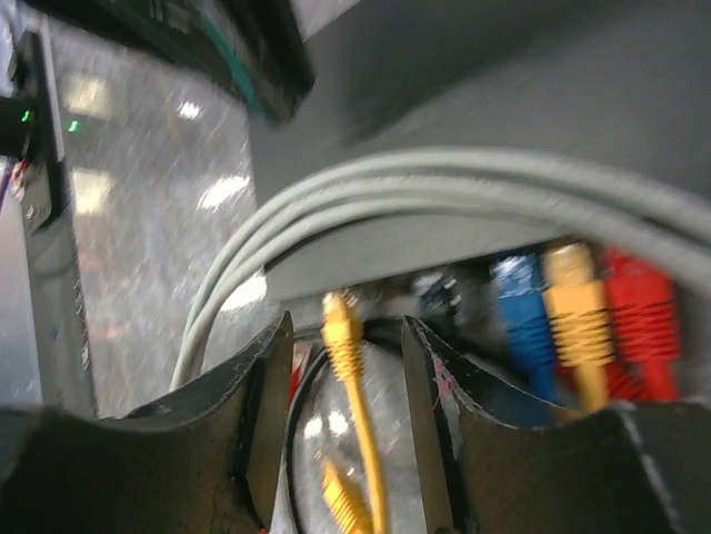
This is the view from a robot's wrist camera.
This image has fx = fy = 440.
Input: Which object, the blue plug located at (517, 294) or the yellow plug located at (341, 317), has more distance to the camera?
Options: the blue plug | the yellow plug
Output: the yellow plug
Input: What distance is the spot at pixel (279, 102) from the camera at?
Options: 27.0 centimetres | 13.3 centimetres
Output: 13.3 centimetres
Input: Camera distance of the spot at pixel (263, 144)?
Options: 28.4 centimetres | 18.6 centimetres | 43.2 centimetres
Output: 18.6 centimetres
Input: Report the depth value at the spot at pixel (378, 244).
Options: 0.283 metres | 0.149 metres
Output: 0.149 metres
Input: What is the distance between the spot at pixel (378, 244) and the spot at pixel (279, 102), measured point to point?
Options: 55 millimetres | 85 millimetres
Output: 55 millimetres
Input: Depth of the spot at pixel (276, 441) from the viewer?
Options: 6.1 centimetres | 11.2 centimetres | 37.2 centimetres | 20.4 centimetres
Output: 11.2 centimetres
